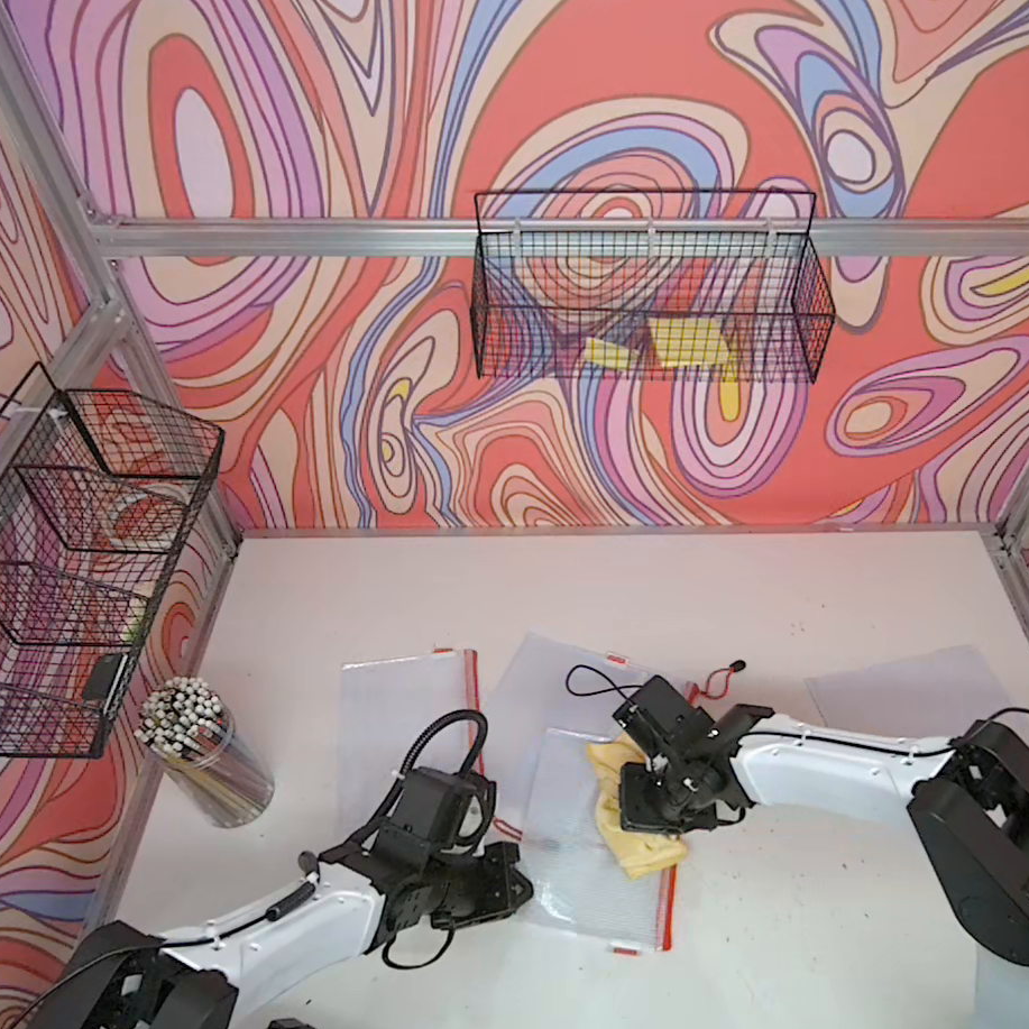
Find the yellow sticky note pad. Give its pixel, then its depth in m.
(680, 339), 0.915 m
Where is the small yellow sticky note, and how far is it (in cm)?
(603, 352), 83.9 cm
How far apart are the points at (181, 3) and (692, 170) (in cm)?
51.5
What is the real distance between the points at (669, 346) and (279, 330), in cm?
48.4
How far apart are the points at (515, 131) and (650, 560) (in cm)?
60.8
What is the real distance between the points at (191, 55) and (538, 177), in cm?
34.9
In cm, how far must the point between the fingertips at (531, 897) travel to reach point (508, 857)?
10.4
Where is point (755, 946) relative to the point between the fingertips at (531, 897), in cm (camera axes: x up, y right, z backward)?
-4.7, 23.5, 1.3
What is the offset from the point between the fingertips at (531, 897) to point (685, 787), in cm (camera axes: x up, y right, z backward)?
15.1, 14.3, 16.0
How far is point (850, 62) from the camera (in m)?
0.815
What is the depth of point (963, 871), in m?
0.498
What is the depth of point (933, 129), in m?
0.855
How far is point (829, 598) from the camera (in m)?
1.144
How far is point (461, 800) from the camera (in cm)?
73.8
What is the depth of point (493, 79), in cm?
81.8
